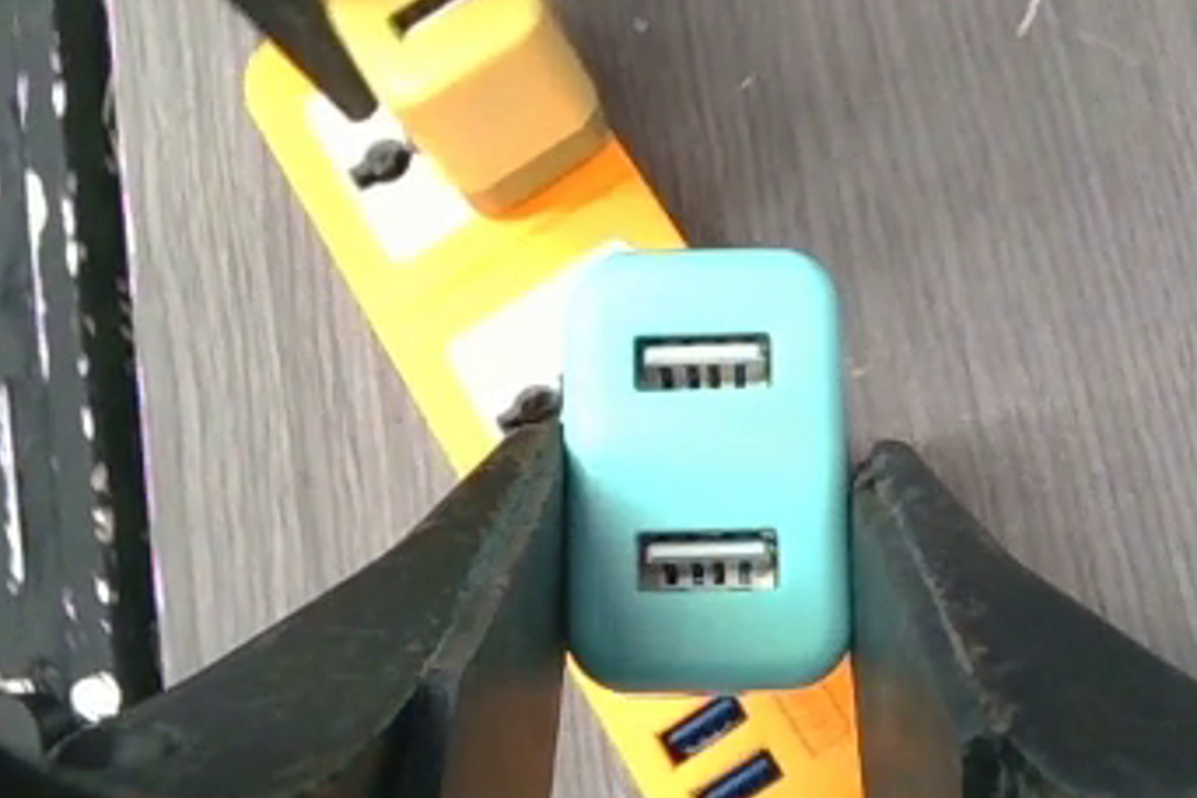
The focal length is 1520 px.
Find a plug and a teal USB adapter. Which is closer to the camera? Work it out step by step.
Plug: at (460, 43), depth: about 20.0 cm
Teal USB adapter: at (705, 337), depth: about 13.7 cm
Compare the depths: 13.7 < 20.0
Closer: teal USB adapter
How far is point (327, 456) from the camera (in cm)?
27.4
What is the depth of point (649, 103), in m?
0.275
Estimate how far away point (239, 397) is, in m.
0.279
